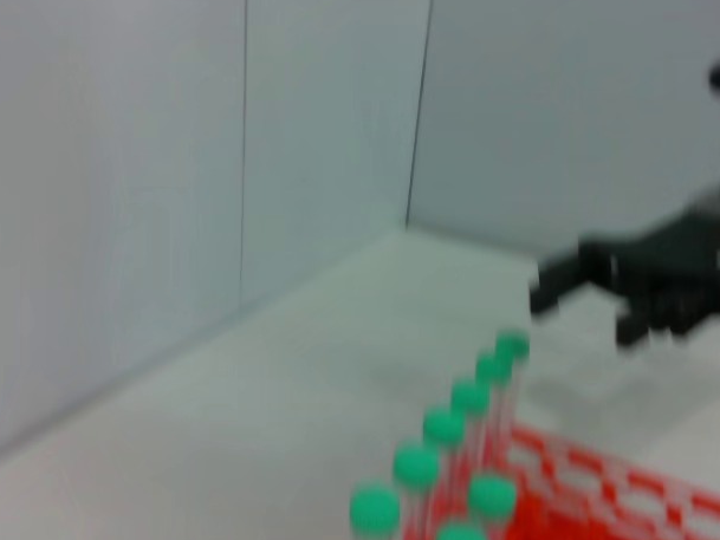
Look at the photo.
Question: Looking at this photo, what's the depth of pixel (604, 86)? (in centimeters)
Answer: 86.7 centimeters.

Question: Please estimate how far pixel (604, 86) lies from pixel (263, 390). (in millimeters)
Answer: I get 563 millimeters.

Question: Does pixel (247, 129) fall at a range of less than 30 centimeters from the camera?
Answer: no

